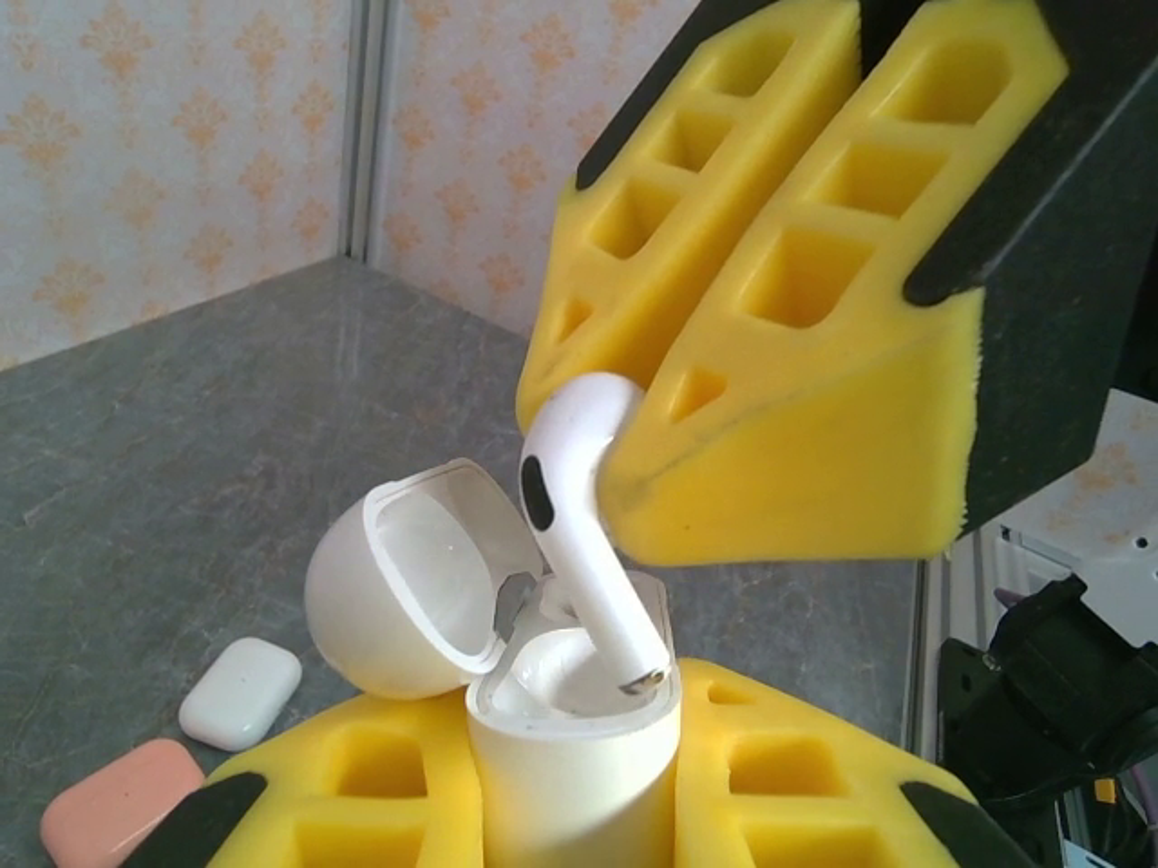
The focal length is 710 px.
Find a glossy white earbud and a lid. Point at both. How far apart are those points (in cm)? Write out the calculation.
Glossy white earbud: at (585, 415), depth ≈ 7.3 cm
Lid: at (388, 637), depth ≈ 6.5 cm
Offset in the image plane ≈ 2.7 cm
Depth offset = 7.3 − 6.5 = 0.8 cm
Distance = √(offset in the image plane² + depth offset²) = √(2.7² + 0.8²) = 2.8 cm
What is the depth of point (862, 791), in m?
0.07
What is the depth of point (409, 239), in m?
0.87
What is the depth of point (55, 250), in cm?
57.2
